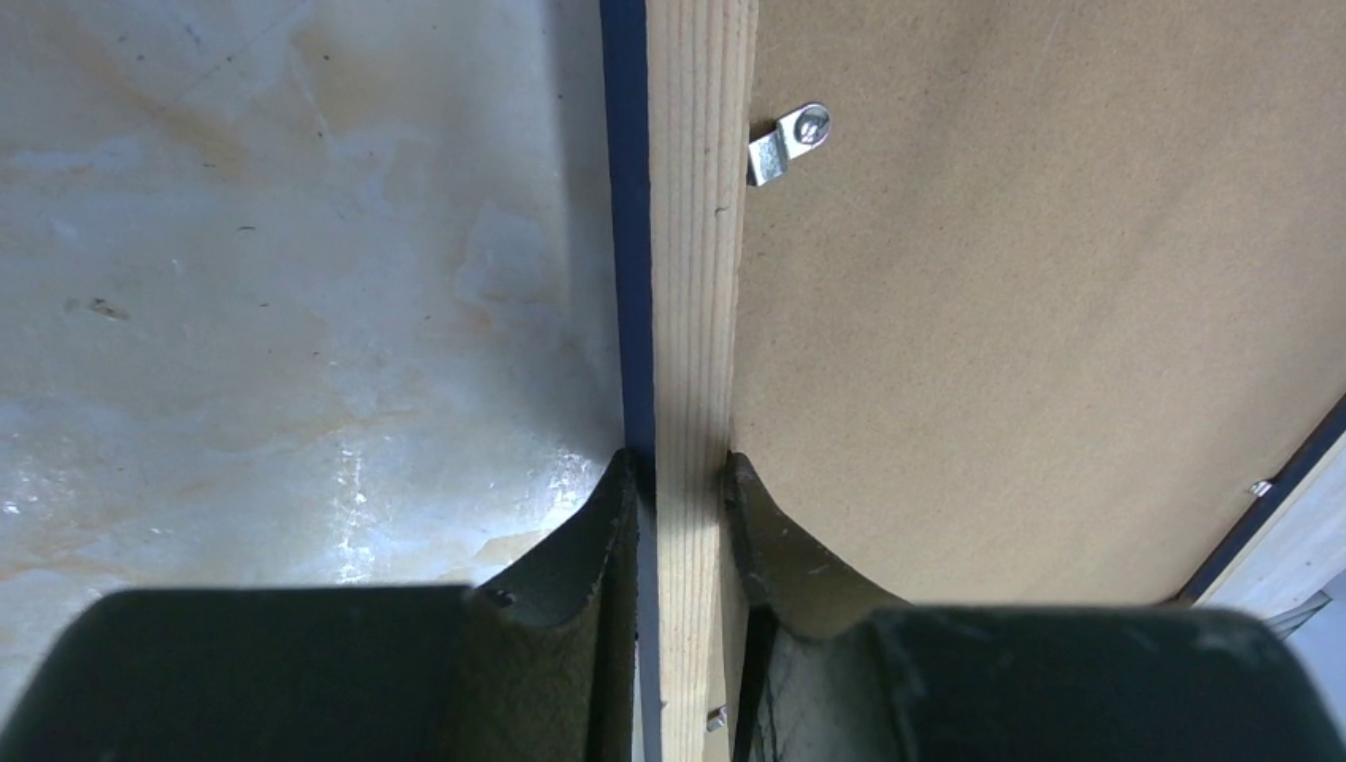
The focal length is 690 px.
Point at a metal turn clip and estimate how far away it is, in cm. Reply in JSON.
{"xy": [788, 143], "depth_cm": 11.7}
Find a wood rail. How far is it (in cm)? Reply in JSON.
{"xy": [696, 238], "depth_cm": 11.3}
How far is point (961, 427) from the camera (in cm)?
19.4
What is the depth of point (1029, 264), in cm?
16.4
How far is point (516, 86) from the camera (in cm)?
9.7
